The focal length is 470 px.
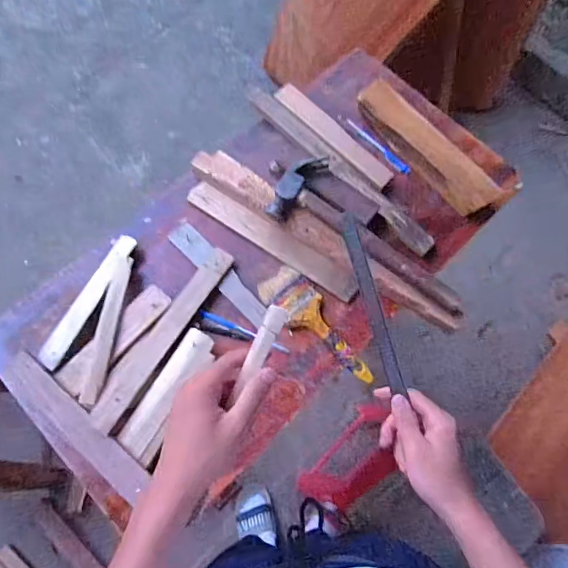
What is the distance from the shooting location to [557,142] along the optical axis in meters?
2.044

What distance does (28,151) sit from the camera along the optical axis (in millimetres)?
1849

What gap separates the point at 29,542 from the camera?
1467 mm

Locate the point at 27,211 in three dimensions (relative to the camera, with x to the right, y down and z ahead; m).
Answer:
(-0.974, -0.276, 1.782)

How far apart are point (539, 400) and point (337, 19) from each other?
141.8cm

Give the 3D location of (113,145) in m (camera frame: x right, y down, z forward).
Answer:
(-0.674, -0.546, 1.860)

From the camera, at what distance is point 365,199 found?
0.746 meters

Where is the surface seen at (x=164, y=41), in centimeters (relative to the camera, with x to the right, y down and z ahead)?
(-52.2, -105.7, 204.6)

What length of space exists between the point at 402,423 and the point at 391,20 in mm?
1445

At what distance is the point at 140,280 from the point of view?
2.362 feet

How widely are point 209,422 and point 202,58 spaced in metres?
1.964

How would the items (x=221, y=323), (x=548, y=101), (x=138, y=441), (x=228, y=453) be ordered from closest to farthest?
(x=228, y=453) < (x=138, y=441) < (x=221, y=323) < (x=548, y=101)

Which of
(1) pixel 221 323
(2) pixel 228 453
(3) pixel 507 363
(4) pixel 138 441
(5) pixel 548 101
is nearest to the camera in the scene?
(2) pixel 228 453

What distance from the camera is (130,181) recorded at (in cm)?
180.7

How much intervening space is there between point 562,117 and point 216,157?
185.0cm

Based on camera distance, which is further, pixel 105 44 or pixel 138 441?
pixel 105 44

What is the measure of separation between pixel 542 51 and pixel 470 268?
1269mm

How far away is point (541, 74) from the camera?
6.727 feet

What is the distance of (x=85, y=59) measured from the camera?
196.8 cm

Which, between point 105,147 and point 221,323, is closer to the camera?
point 221,323

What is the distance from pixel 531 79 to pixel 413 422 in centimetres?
213.1

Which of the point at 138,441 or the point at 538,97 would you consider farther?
the point at 538,97

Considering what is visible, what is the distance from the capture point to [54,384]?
0.632 metres
